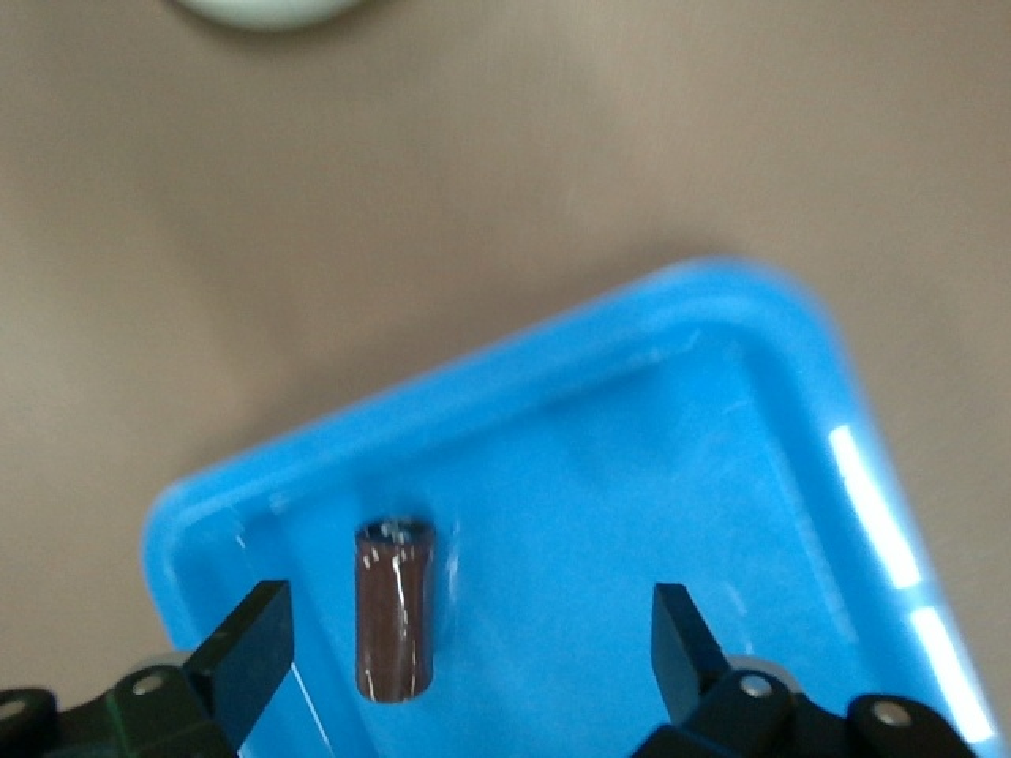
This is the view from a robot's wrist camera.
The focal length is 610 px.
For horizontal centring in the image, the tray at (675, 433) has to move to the left.
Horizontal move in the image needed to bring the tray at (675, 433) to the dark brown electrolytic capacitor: left.
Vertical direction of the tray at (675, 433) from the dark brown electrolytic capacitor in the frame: up
